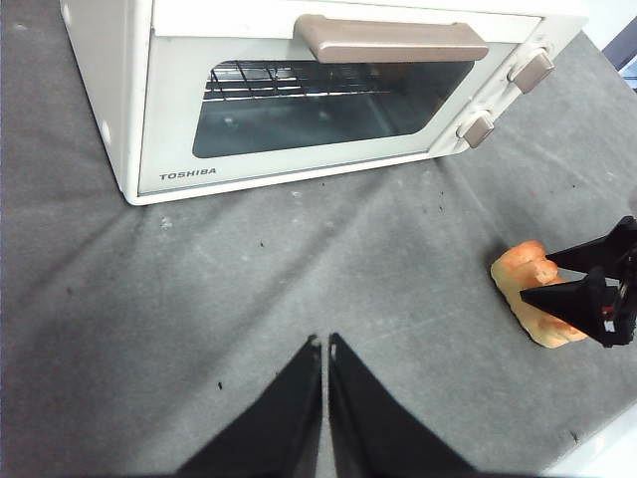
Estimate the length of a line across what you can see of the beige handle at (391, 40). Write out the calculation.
Physical size: about 2.4 cm
Opposite edges: (391, 23), (391, 62)
Size in pixels = 62 - 23 = 39 px
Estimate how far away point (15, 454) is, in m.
0.255
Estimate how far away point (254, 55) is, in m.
0.254
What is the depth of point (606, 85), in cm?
83.7
